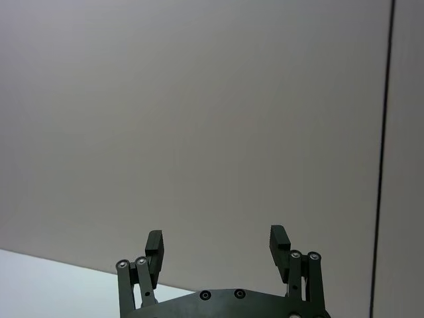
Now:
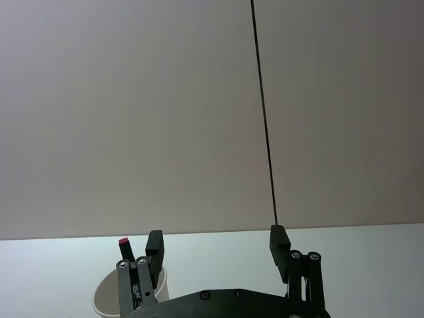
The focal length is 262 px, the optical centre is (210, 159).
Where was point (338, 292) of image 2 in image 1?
out of view
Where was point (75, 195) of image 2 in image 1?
[118, 226]
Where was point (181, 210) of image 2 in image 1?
[240, 272]
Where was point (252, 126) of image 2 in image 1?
[360, 186]
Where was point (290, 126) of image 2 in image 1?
[419, 194]
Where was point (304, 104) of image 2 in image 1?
out of view
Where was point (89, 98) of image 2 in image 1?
[156, 120]
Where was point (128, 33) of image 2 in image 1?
[217, 51]
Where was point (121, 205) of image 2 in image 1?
[167, 249]
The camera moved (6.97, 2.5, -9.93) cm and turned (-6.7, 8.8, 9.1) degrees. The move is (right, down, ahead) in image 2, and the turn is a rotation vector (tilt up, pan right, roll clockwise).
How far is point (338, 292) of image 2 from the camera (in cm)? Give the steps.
Match in image 1: out of view, so can't triangulate
Estimated depth ≈ 39.3 cm
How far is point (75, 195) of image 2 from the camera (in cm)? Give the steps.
Match in image 1: (118, 226)
Lens distortion: small
With the camera's turn undone = (118, 226) rotated by (6.7, -8.8, -9.1) degrees = (83, 215)
Disparity in y = 215 - 195 = 20 px
Pixels from centre = 215 - 159 = 56 px
Depth = (focal length · move down - pixels from centre · move ahead) / disparity = (262 · 2.5 - 56 · (-9.93)) / 20 = (655 - (-556.08)) / 20 = 1211.08 / 20 = 60.6 cm
